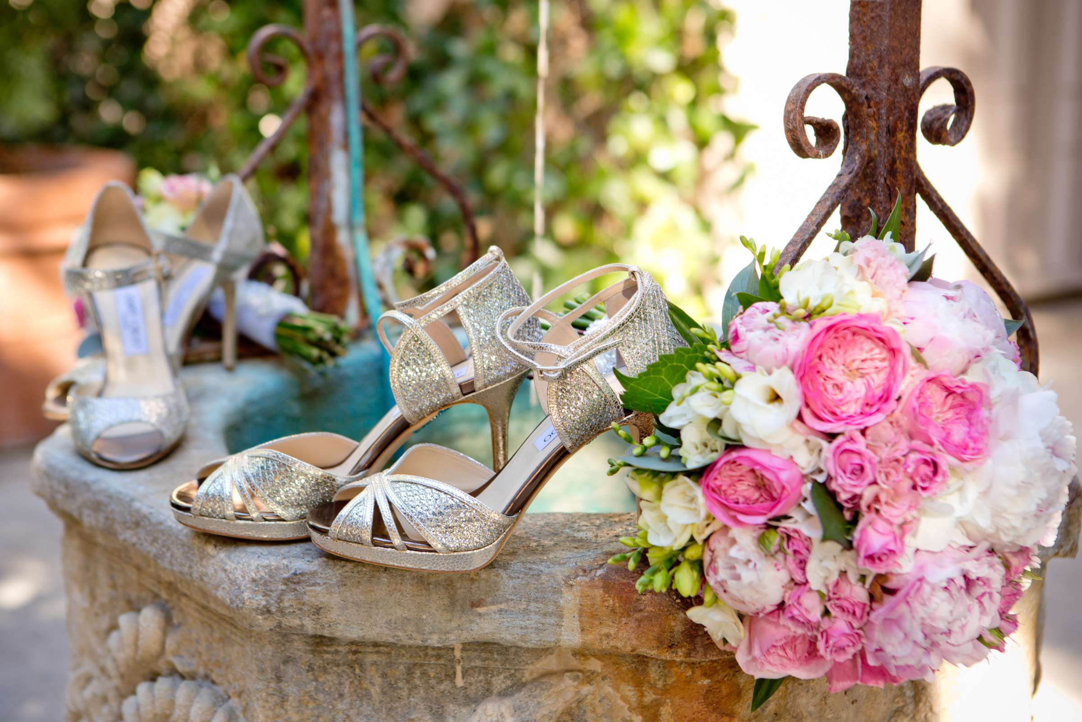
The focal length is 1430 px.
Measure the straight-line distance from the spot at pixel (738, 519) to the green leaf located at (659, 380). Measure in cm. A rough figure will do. Close to 9 cm.
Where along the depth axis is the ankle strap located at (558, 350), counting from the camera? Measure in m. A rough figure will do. Roughly 0.76 m from the viewpoint.
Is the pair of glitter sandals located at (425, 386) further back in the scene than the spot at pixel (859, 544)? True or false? True
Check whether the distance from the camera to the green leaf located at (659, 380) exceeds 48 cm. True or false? True
